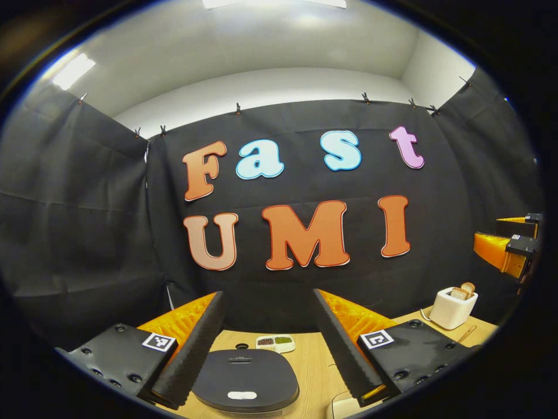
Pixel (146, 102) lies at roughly 136.2 cm from the camera.
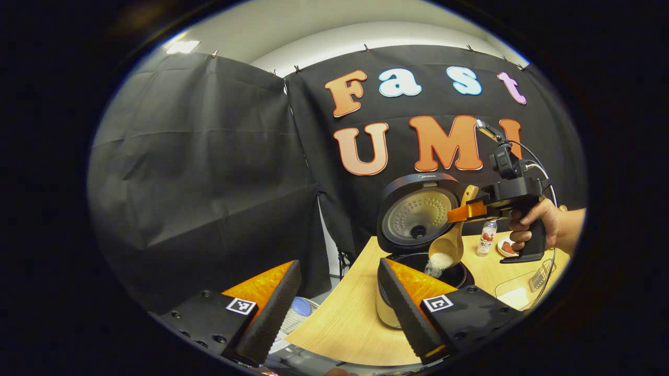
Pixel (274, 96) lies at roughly 92.7 cm from the camera.
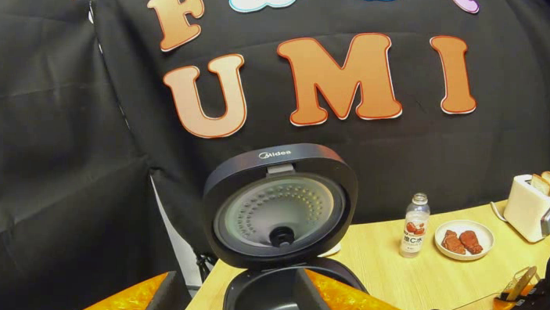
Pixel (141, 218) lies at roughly 93.4 cm from the camera.
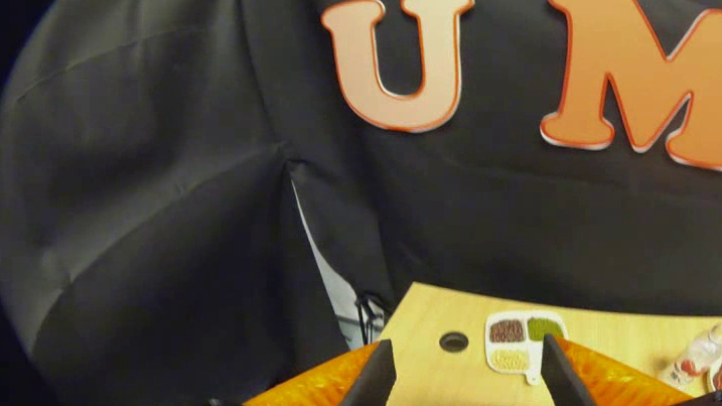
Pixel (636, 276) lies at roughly 45.9 cm from the camera.
